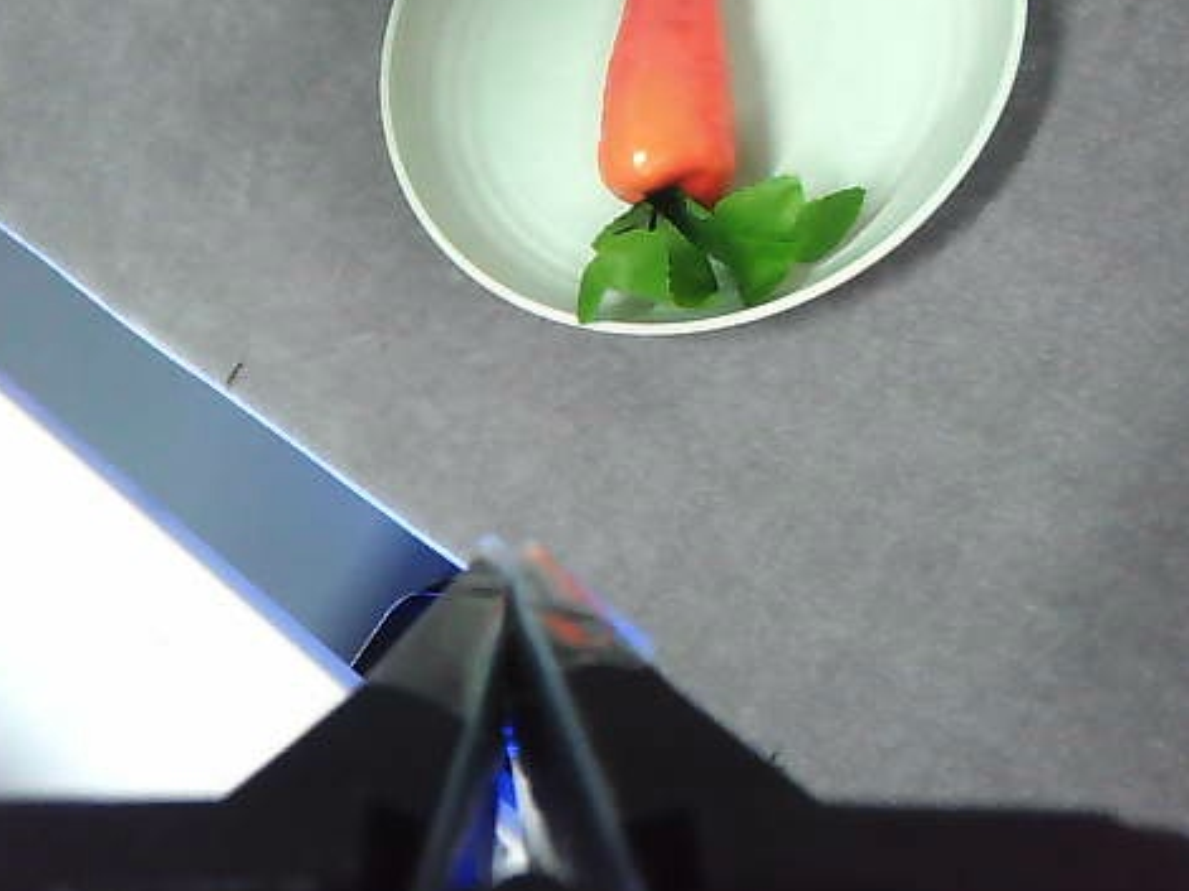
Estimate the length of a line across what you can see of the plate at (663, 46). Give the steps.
True span ≈ 19.8 cm
Opposite edges: (384, 46), (1021, 46)
Span in pixels = 1021 - 384 = 637 px
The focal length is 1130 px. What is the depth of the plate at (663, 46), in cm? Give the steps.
Depth = focal length * true span / span in pixels = 1130 * 19.8 / 637 = 35.1 cm
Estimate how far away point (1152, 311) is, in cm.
31.2
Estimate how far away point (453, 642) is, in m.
0.10
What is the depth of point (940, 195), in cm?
31.3
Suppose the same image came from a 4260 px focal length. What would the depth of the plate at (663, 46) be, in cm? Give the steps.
Depth = focal length * true span / span in pixels = 4260 * 19.8 / 637 = 132.4 cm
